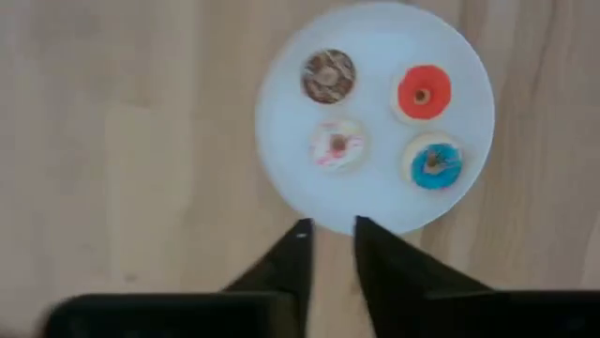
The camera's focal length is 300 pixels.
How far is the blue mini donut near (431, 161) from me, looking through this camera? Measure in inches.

roughly 10.2 inches

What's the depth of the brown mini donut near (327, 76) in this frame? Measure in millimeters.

roughly 259 millimeters

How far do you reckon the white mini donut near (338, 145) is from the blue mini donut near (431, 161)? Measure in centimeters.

roughly 8.1 centimeters

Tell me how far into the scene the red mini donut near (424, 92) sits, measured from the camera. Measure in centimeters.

roughly 25.0 centimeters

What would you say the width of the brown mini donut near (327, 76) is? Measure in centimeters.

roughly 4.5 centimeters

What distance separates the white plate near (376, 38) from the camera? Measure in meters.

roughly 0.247 meters

